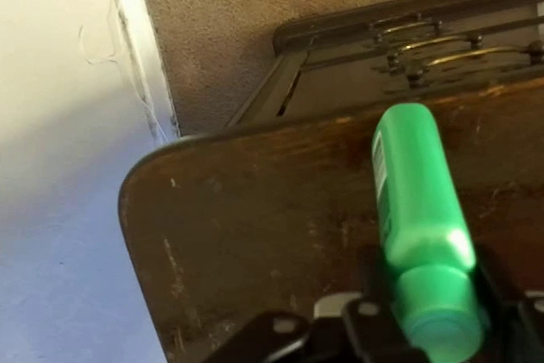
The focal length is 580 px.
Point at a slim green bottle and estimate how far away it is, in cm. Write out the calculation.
Pixel: (418, 185)
Opposite edges: (381, 245), (467, 226)
Size in pixels = sqrt((467 - 381)**2 + (245 - 226)**2) = 88 px
Physical size ~ 2.4 cm
Distance from the camera = focal length * physical size / size in pixels = 580 * 2.4 / 88 = 15.8 cm
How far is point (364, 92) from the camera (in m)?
0.343
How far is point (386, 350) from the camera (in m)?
0.104
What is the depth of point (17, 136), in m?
0.577
